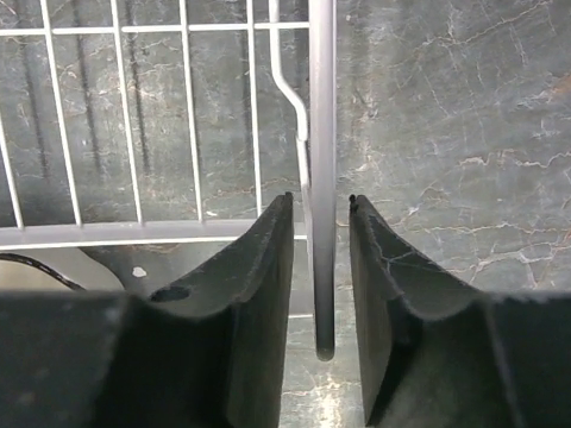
The left/right displacement of the dish rack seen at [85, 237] relative to the tool tip is 12cm left.
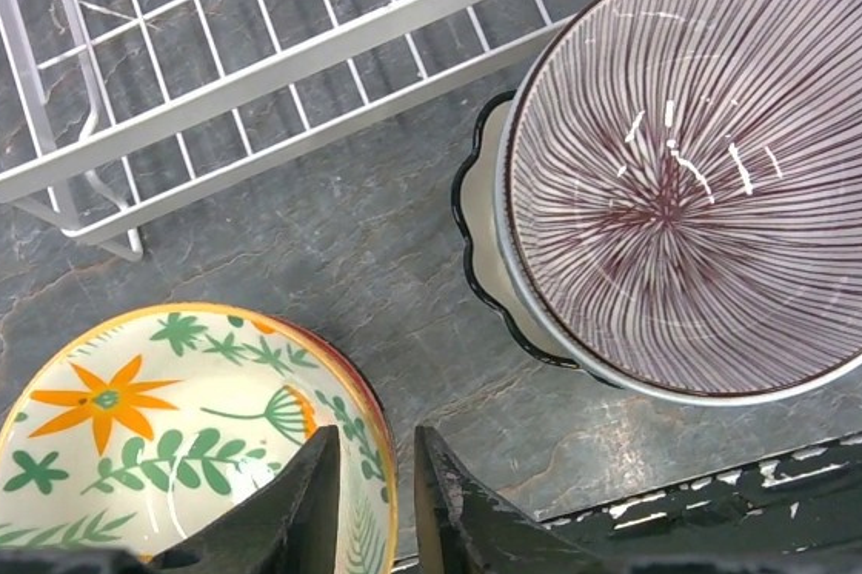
The left/right displacement of the dish rack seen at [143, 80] relative to the tool tip is 12cm left.
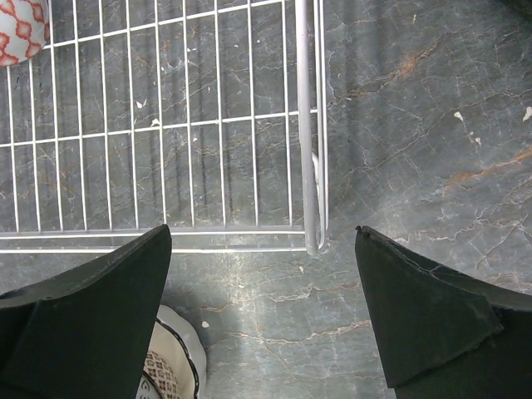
The left/right displacement of the red-patterned bowl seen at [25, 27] relative to the tool tip is 20cm left.
